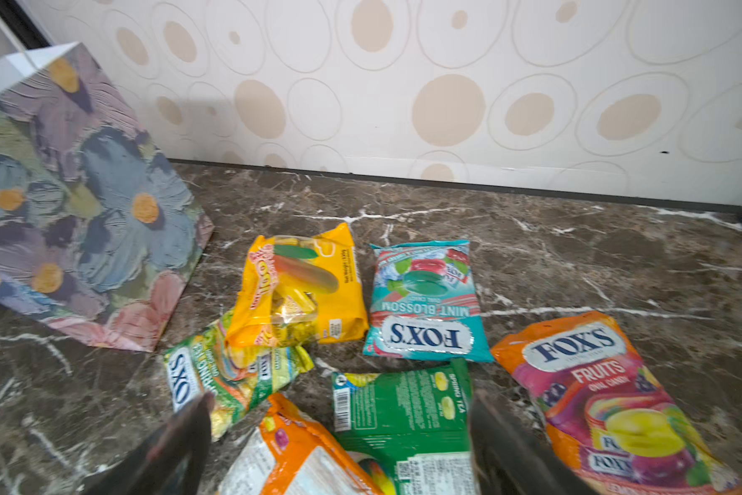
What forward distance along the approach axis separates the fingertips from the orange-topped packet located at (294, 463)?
The orange-topped packet located at (294, 463) is 7.6 cm ahead.
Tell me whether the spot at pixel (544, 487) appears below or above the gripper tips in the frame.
The spot at pixel (544, 487) appears below the gripper tips in the frame.
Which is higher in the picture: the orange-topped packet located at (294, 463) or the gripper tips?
The gripper tips are higher in the picture.
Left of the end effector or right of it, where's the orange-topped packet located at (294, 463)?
Left, no doubt.
